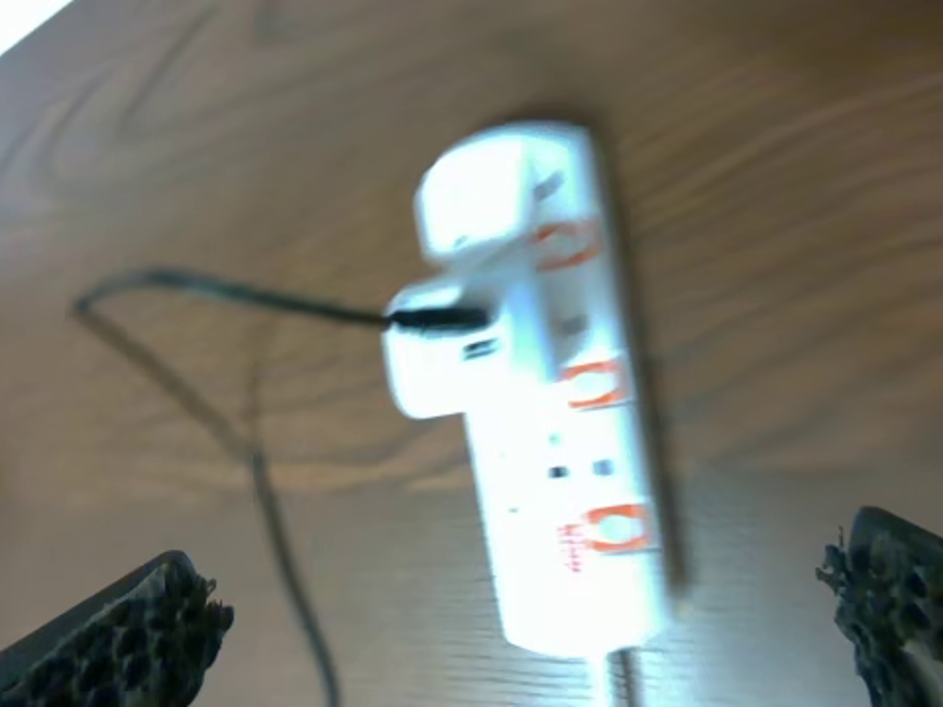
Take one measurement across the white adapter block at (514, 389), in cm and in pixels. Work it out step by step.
True span ≈ 20.8 cm
Opposite edges: (474, 136), (557, 654)
Span in pixels = √((557 − 474)² + (654 − 136)²) = 525 px
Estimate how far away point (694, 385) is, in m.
0.244
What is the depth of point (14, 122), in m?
0.476
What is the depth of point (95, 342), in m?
0.436
